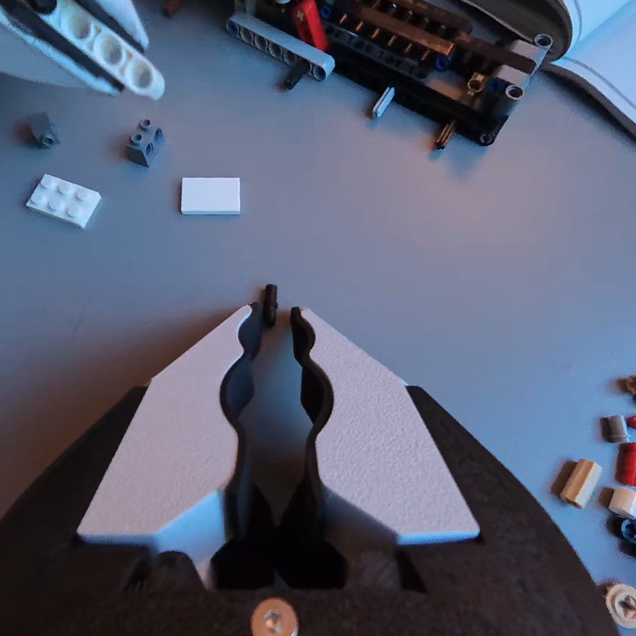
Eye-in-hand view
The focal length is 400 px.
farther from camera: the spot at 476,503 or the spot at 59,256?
spot at 59,256
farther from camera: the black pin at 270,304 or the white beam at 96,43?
black pin
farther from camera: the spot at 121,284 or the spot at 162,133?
spot at 162,133
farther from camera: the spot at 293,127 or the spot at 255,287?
spot at 293,127
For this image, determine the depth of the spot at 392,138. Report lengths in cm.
19.1
